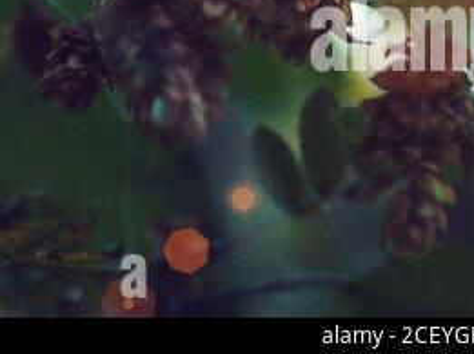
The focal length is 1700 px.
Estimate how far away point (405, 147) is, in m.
0.35
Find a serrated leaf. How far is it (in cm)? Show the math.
Position in the image: (322, 144)
Edge pixels: (318, 89), (327, 195)
Apparent span = sqrt((327 - 318)^2 + (195 - 89)^2) = 106 px
Real span: about 2.6 cm
Distance from the camera = focal length * real span / apparent span = 1700 * 2.6 / 106 = 41.7 cm
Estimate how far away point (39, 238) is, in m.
0.37
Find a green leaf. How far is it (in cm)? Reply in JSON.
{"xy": [442, 285], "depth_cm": 42.0}
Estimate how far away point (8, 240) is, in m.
0.37
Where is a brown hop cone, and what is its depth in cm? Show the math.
Position in the image: (416, 155)
Edge pixels: (400, 253), (431, 73)
Apparent span = sqrt((431 - 400)^2 + (253 - 73)^2) = 183 px
Real span: about 3.7 cm
Distance from the camera = focal length * real span / apparent span = 1700 * 3.7 / 183 = 34.4 cm
